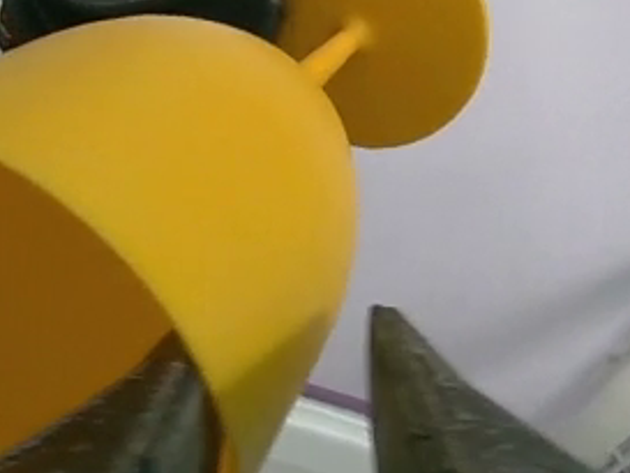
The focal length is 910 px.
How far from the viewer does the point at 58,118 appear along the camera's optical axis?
0.131m

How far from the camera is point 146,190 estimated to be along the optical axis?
5.02 inches

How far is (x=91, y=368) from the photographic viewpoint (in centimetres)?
17.1

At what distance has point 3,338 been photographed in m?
0.169

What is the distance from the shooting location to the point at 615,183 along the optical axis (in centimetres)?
90.8

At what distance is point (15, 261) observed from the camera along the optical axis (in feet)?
0.546

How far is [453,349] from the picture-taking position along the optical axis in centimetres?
89.5

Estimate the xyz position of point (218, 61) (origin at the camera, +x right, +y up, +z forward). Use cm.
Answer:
(-1.7, 3.1, 16.1)

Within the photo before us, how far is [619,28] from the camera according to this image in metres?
0.873

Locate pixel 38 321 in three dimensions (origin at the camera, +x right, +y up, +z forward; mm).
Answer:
(-52, -16, 170)

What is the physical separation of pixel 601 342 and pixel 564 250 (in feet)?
0.375

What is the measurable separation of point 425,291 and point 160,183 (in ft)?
2.486

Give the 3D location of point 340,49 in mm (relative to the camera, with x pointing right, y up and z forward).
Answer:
(7, 50, 241)

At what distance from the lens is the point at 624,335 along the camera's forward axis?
951 millimetres

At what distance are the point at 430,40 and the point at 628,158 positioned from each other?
2.362ft
